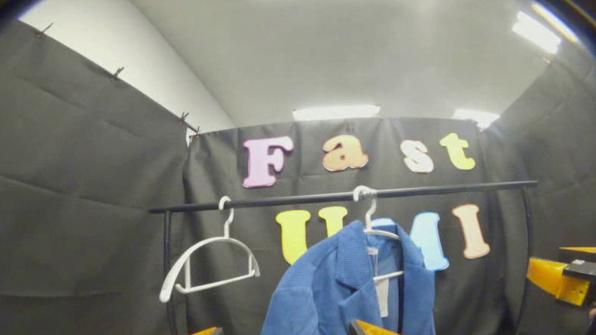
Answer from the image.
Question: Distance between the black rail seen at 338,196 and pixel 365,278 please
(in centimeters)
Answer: 19.9

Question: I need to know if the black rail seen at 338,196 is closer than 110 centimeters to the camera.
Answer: yes

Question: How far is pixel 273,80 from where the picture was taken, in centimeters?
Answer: 255.0

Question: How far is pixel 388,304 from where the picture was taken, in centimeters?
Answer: 39.6

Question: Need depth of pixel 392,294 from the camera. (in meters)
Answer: 0.407

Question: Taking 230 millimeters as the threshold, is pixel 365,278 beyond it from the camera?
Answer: yes

